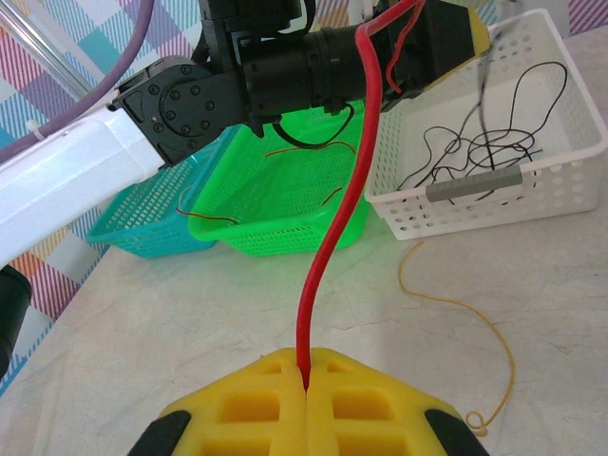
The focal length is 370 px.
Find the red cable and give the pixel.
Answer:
[359,161]

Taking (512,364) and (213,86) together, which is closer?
(213,86)

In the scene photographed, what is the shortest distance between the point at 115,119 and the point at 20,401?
62.6cm

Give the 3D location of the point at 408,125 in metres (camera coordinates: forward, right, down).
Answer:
(0.573, 0.169, -0.159)

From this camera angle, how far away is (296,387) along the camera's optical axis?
71mm

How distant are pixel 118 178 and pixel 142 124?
0.139 feet

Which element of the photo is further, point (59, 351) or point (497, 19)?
point (59, 351)

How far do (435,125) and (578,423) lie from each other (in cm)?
40.7

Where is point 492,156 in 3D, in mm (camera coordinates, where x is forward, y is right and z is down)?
(449, 234, -89)

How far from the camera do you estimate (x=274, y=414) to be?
7.2 centimetres

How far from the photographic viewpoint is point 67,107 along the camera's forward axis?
87.8 centimetres

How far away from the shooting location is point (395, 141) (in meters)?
0.515

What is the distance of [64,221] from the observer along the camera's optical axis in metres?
0.265

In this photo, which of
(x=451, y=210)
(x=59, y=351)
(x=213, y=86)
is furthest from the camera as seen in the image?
(x=59, y=351)

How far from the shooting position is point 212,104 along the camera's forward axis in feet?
0.841

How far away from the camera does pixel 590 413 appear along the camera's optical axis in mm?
255

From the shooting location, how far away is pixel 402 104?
1.916ft

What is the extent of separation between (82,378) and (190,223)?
31.1cm
